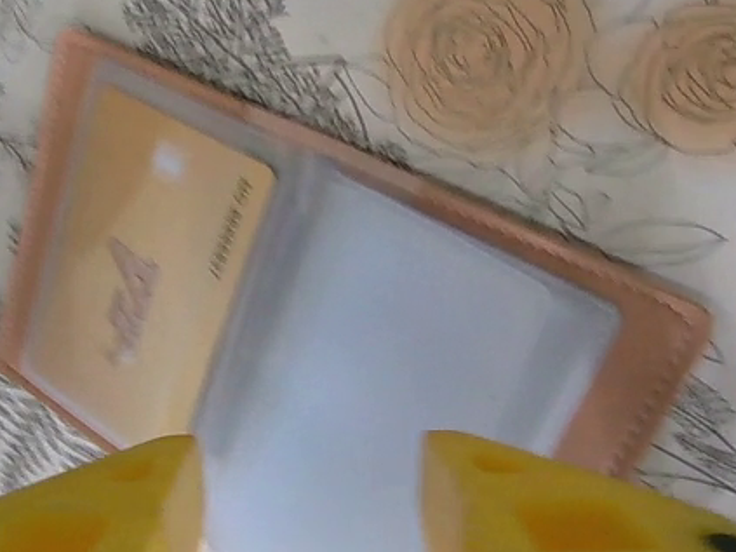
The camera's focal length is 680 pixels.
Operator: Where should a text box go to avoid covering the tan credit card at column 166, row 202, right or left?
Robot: Right.
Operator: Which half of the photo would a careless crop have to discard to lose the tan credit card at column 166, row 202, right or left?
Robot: Left.
